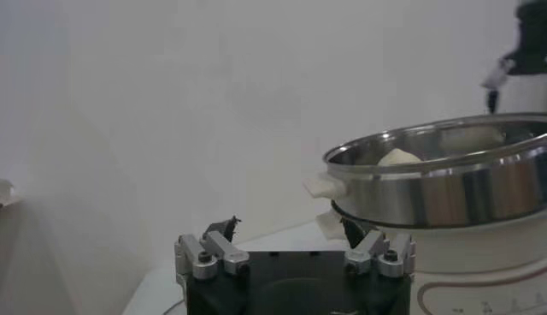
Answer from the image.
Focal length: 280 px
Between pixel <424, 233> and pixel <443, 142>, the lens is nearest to pixel <424, 233>.
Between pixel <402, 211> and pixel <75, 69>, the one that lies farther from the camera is pixel <75, 69>.
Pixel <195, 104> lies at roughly 661 mm from the camera.
